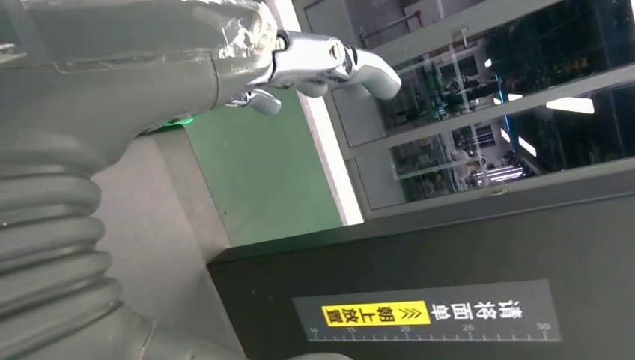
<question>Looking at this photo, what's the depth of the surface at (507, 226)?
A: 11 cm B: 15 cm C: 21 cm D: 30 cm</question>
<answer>C</answer>
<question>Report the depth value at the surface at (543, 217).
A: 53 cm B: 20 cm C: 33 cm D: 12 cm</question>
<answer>B</answer>
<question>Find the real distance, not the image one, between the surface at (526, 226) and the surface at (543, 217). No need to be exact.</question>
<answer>1 cm</answer>
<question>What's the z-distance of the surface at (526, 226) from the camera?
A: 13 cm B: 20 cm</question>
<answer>B</answer>
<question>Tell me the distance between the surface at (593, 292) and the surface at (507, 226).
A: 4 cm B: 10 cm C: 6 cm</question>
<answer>C</answer>
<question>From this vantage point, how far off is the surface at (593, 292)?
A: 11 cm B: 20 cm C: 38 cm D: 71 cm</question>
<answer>B</answer>
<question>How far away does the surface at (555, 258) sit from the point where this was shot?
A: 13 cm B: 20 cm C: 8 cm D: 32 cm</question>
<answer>B</answer>
